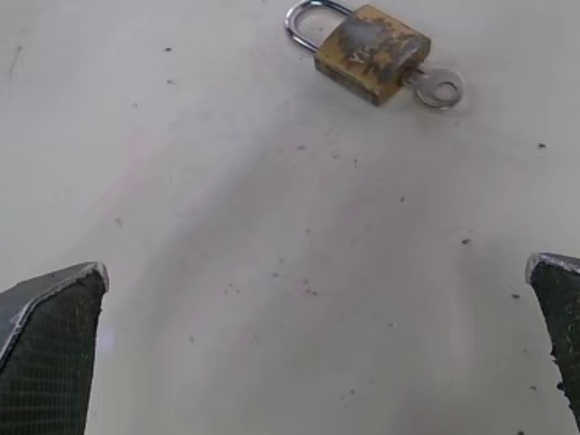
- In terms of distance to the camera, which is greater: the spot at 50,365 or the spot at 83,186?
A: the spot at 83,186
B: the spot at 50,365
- A: the spot at 83,186
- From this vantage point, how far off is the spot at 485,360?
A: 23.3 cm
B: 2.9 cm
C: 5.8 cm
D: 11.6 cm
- D: 11.6 cm
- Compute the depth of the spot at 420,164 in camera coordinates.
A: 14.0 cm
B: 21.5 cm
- A: 14.0 cm
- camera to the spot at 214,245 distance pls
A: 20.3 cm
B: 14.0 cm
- B: 14.0 cm
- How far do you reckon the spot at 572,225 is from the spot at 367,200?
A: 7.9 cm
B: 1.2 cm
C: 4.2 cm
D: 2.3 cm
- C: 4.2 cm
